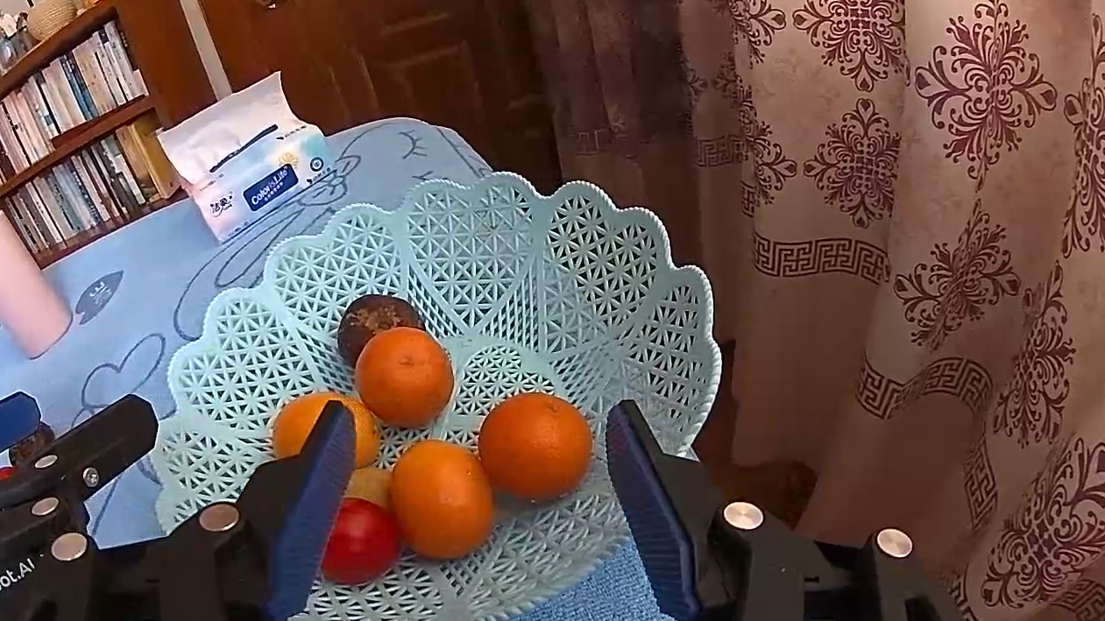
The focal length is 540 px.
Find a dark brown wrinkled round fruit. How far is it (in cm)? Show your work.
Position in the image: (372, 314)
Endpoints: (337, 342), (409, 304)
Apparent size = sqrt((409 - 337)^2 + (342 - 304)^2) = 81 px
True size ≈ 3.8 cm
Depth = focal length * true size / apparent size = 540 * 3.8 / 81 = 25.3 cm
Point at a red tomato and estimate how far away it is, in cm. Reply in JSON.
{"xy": [362, 546], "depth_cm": 14.5}
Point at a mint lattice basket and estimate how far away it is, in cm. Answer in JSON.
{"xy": [562, 293], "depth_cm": 23.9}
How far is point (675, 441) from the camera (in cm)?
13.9
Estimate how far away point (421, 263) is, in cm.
27.1
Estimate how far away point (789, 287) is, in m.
0.570
